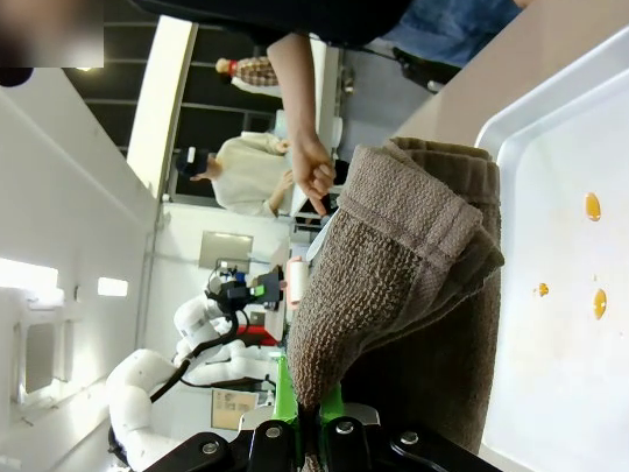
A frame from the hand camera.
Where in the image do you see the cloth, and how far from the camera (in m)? column 410, row 270, 0.11 m
